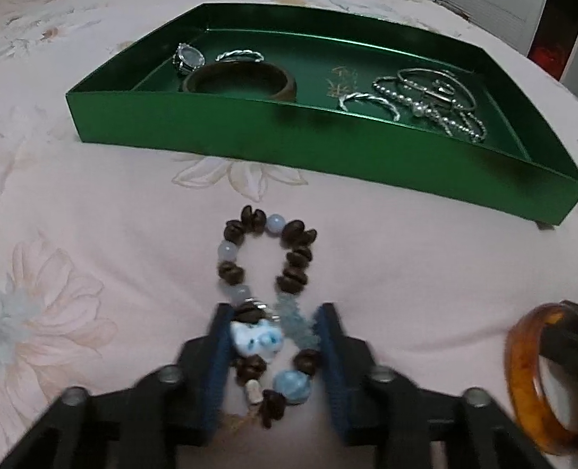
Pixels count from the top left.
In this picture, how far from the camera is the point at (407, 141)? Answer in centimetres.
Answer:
Close to 13.3 cm.
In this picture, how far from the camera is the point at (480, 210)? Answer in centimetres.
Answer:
Close to 14.7 cm.
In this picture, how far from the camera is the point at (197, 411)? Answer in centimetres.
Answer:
Close to 6.8 cm.
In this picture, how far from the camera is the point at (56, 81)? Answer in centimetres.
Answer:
Close to 20.6 cm.
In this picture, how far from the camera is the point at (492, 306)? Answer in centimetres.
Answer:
Close to 11.4 cm.
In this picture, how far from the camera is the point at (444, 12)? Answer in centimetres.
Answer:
Close to 54.0 cm.
